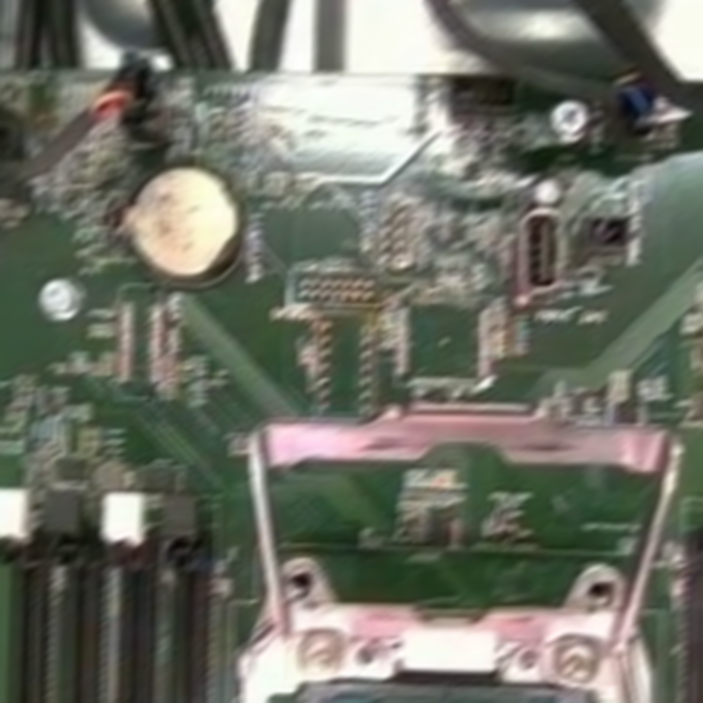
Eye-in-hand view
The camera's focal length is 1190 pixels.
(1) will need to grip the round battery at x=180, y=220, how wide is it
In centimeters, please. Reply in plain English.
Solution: Measured across, the round battery at x=180, y=220 comes to 2.2 cm.
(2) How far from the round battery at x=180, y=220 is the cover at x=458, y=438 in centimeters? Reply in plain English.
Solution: Taking depth into account, the cover at x=458, y=438 and the round battery at x=180, y=220 are 6.5 cm apart.
